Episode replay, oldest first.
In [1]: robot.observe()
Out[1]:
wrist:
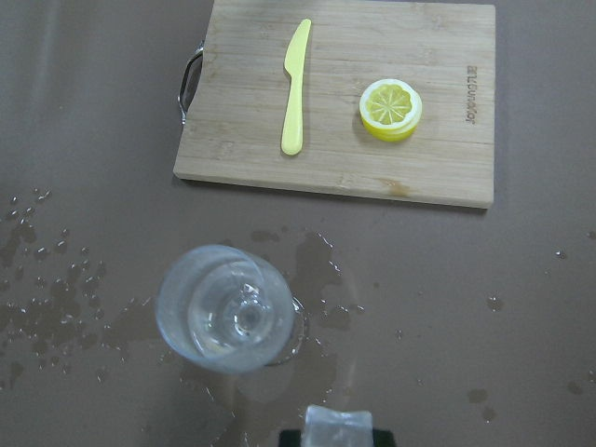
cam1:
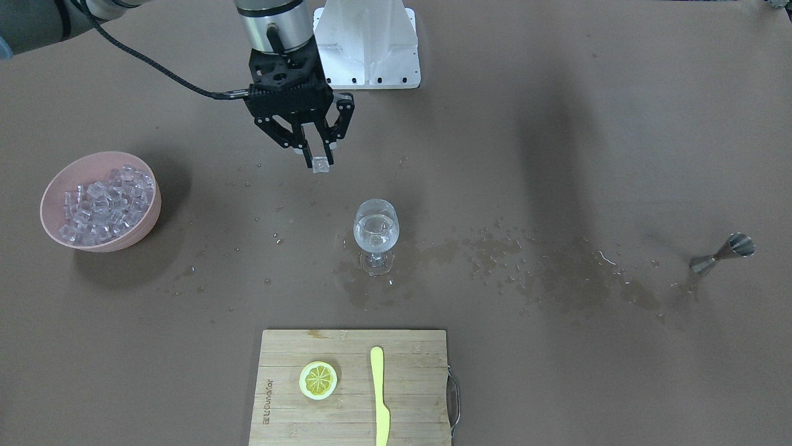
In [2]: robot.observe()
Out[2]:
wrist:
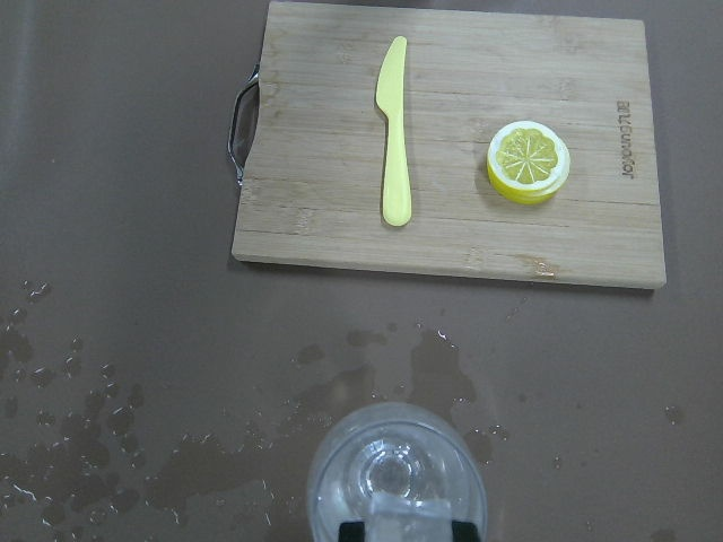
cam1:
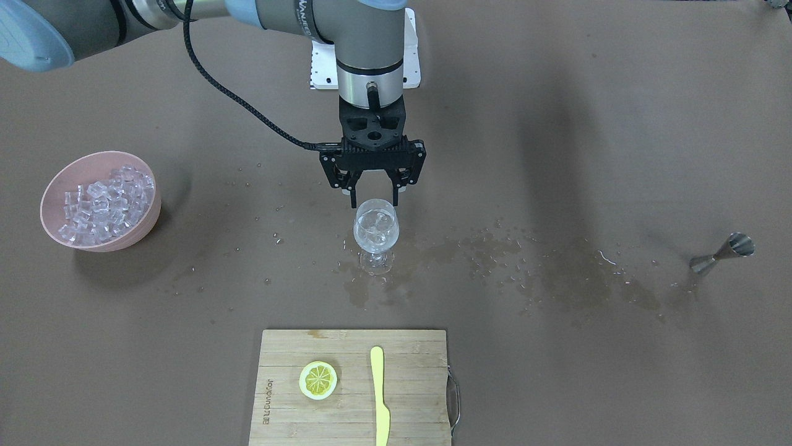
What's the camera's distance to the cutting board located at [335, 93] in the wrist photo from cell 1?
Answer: 47.0 cm
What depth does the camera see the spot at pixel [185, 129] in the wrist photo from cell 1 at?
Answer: 47.7 cm
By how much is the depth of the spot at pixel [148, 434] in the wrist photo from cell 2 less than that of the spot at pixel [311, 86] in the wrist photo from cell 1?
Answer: 9.3 cm
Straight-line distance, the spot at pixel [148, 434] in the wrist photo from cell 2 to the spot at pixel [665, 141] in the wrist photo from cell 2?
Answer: 47.4 cm
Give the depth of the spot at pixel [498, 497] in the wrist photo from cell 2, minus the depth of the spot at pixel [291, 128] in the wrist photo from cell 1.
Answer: -8.8 cm
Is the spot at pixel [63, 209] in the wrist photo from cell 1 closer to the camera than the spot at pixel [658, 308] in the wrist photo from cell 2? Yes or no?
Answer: no
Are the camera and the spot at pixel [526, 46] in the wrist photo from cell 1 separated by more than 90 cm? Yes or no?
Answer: no
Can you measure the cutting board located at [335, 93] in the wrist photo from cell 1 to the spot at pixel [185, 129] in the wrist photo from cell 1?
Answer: 17.0 cm
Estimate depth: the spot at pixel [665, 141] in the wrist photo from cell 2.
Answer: 43.8 cm
